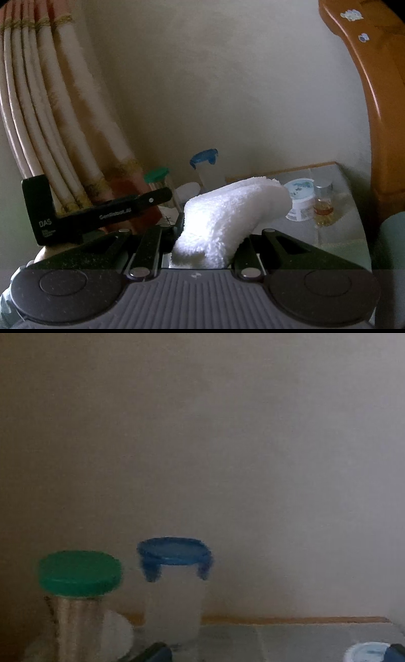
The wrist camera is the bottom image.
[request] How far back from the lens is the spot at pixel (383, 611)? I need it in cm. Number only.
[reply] 57.5
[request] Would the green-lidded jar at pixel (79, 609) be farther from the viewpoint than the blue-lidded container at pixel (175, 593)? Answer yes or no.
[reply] No.
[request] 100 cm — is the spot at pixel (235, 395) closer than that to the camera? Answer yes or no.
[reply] Yes.
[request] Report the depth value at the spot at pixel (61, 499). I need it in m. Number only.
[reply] 0.527
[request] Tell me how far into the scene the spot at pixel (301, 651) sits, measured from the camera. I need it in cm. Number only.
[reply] 47.1
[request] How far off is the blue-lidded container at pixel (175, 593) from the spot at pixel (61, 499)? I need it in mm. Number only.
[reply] 263
